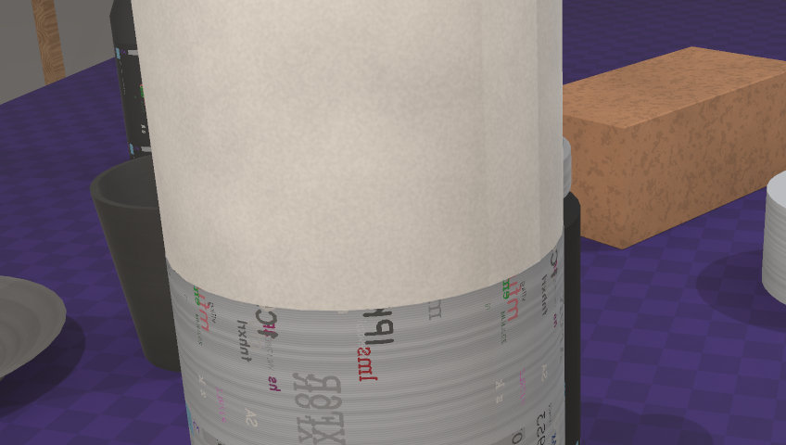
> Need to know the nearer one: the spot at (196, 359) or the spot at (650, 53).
spot at (196, 359)
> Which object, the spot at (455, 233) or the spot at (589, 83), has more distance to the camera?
spot at (589, 83)
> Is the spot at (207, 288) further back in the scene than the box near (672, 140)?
nope
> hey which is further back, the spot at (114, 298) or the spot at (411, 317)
spot at (114, 298)
